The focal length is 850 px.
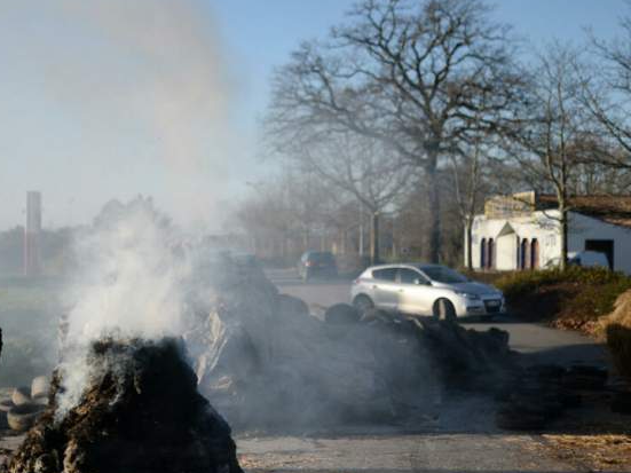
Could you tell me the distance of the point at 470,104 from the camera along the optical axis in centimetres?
3505

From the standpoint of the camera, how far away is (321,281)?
4367 cm

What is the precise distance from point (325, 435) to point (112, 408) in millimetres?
3664

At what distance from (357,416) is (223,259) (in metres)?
2.43

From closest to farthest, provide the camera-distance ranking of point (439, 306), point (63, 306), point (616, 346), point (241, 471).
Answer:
point (241, 471), point (616, 346), point (63, 306), point (439, 306)

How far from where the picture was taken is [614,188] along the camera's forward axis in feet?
135

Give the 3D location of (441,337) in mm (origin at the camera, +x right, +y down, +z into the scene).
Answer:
(1758, 1423, 12263)

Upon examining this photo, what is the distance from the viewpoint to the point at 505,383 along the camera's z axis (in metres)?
11.9

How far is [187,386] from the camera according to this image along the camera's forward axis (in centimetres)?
572

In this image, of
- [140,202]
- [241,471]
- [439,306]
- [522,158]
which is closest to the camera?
[241,471]

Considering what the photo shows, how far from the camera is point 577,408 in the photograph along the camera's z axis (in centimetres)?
1050

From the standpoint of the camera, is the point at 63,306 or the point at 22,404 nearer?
the point at 22,404

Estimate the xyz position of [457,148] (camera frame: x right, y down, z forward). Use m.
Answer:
(5.75, -3.60, 35.80)

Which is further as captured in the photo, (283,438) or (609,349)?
(609,349)

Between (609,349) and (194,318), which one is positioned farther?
(609,349)

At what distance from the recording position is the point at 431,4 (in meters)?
35.8

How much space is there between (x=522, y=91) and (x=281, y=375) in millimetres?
25831

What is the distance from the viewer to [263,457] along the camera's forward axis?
7564 mm

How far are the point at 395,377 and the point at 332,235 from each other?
163 ft

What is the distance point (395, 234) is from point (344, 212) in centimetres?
1491

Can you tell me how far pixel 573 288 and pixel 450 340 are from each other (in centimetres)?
1188

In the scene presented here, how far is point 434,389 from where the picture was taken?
11356 mm

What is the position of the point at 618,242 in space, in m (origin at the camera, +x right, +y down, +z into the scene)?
(16.13, 0.33, 47.77)
